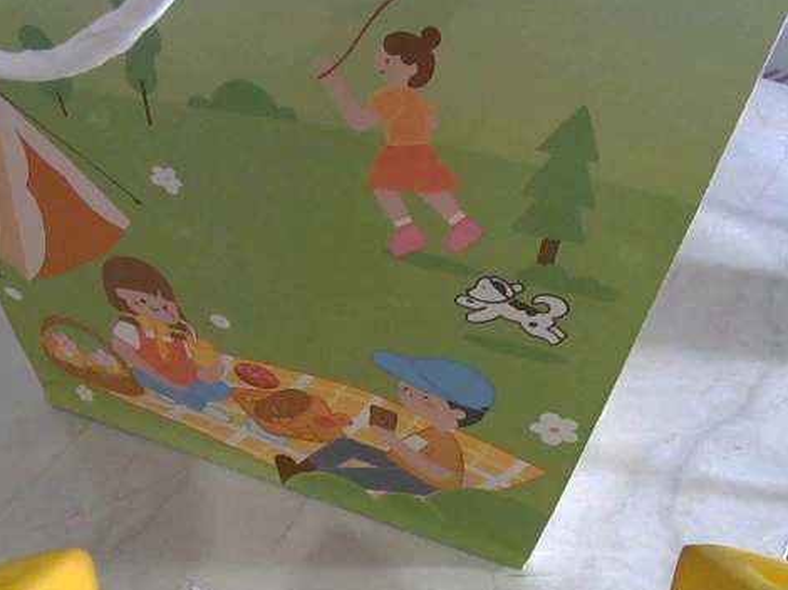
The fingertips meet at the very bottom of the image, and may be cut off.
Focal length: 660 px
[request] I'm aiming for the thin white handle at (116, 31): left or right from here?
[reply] I'd say left.
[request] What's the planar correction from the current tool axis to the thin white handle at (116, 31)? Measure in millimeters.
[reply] Move 51mm to the left and 70mm up.
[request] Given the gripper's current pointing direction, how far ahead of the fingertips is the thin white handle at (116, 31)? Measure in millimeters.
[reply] About 71mm.
